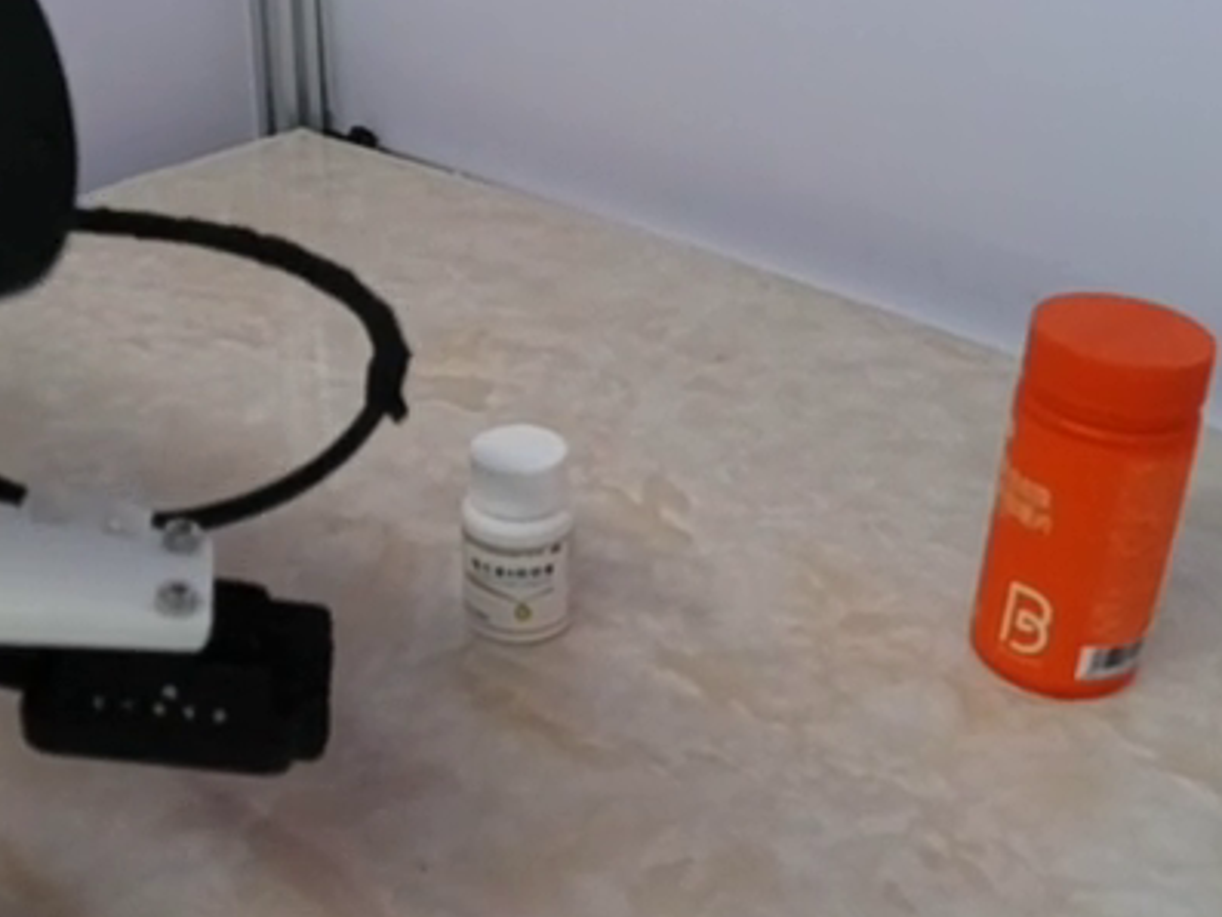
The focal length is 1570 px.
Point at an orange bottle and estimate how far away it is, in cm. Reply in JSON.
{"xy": [1115, 364], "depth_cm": 37.8}
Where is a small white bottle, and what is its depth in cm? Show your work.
Position in the image: (518, 463)
Endpoints: (517, 426), (517, 641)
Span in pixels = 641 - 426 = 215 px
Physical span ≈ 6.4 cm
Depth = focal length · physical span / span in pixels = 1570 · 6.4 / 215 = 46.7 cm
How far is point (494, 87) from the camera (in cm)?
84.3
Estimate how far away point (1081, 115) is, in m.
0.600
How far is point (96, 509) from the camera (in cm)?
27.8
